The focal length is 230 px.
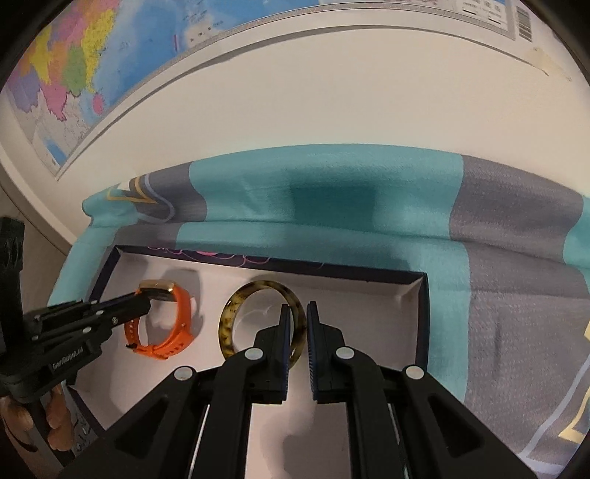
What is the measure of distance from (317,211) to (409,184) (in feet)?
0.281

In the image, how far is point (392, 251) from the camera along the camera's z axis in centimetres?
14.3

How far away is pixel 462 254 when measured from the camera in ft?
0.411

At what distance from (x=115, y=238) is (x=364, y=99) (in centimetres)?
36.1

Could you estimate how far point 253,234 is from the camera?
185 millimetres

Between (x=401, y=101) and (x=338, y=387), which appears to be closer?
(x=338, y=387)

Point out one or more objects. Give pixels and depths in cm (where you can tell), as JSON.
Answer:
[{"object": "watch", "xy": [181, 317], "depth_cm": 13.7}, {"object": "cloth", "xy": [332, 206], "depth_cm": 19.2}, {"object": "map", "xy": [66, 66]}, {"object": "bangle", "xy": [227, 324]}]

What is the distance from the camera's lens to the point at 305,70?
0.118 metres

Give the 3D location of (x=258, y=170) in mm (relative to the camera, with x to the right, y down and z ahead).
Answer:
(-34, -74, 188)

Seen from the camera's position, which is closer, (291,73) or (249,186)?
(291,73)

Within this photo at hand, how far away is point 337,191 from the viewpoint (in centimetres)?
17.9

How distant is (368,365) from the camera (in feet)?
0.219

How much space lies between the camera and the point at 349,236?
0.532 ft

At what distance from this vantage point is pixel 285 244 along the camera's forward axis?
0.170m

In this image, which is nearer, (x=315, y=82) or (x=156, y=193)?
(x=315, y=82)

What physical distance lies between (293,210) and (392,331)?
0.451ft

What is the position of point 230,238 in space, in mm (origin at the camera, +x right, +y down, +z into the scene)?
(-57, -14, 188)

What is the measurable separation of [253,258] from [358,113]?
0.127m
